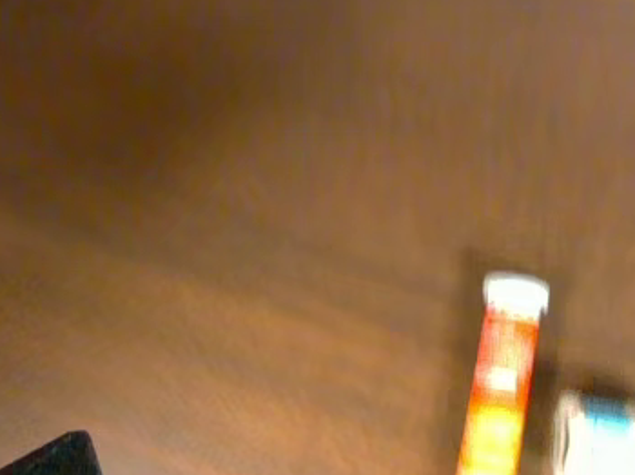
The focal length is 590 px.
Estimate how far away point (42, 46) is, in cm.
41.3
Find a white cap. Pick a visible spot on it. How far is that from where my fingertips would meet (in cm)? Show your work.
Where the fingertips would meet: pixel (387, 461), depth ≈ 9.5 cm
White cap: pixel (517, 294), depth ≈ 29.9 cm
Ahead = object depth - fingertip depth = 29.9 - 9.5 = 20.4 cm
Right of the fingertips ≈ 6.4 cm
Down from the fingertips ≈ -1.3 cm
Total distance = √(ahead² + right² + down²) = √(20.4² + 6.4² + (-1.3)²) = 21.4 cm
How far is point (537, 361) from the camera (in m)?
0.318
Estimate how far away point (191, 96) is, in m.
0.389
